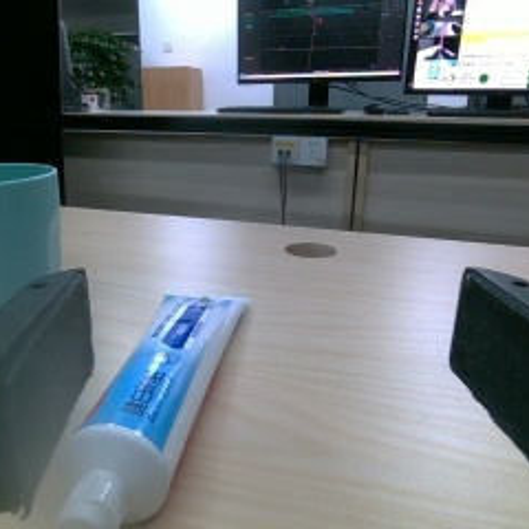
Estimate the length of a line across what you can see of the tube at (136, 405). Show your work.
True size ≈ 3.3 cm
Opposite edges: (107, 393), (190, 429)
Size in pixels = √((190 - 107)² + (429 - 393)²) = 90 px
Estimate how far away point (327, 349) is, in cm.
27.7
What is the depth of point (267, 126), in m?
1.375
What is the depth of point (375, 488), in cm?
17.8
